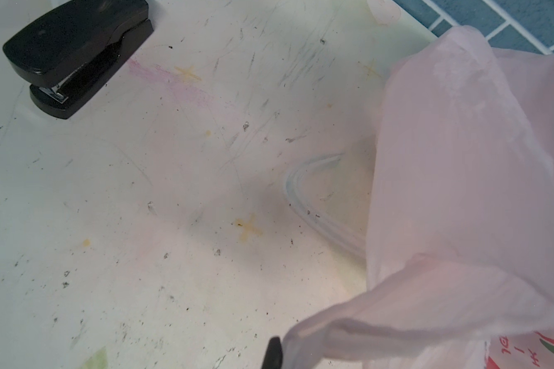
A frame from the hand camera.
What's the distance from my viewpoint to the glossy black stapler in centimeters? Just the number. 18.2
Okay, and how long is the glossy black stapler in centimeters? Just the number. 10.1
